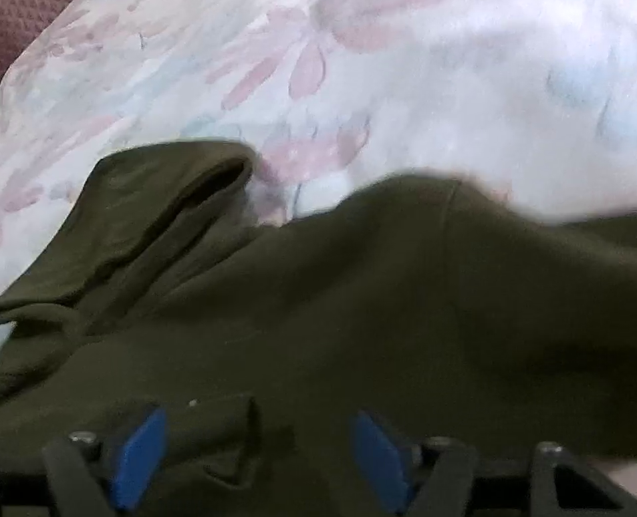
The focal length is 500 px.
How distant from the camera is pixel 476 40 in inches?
16.65

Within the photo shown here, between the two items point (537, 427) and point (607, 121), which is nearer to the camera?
point (537, 427)

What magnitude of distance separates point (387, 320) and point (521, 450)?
0.099 m

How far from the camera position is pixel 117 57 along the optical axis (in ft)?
3.445

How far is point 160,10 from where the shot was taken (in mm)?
1160

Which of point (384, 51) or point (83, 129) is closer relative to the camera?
point (384, 51)

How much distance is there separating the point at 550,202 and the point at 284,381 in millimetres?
188

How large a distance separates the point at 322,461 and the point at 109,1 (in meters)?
1.523

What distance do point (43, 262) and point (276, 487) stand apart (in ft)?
1.293

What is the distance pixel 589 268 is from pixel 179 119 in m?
0.513

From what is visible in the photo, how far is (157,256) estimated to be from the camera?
1.243 ft

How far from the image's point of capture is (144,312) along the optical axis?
14.07 inches

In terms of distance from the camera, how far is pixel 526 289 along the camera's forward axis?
0.706 feet

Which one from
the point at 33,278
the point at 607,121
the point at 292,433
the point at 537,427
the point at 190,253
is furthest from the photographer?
the point at 33,278

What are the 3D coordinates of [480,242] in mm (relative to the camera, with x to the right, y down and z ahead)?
(81, -9, 241)

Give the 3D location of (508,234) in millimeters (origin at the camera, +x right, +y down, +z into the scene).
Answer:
(92, -13, 232)

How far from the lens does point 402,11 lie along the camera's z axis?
526 millimetres

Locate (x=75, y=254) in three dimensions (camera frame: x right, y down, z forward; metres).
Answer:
(-0.237, -0.007, 0.454)

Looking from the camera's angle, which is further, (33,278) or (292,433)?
(33,278)

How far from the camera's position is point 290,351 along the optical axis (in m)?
0.283

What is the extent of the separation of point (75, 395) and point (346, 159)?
27.4cm

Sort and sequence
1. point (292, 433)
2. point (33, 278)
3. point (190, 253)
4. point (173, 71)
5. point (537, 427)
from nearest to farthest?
point (537, 427), point (292, 433), point (190, 253), point (33, 278), point (173, 71)

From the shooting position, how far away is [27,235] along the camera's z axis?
583mm
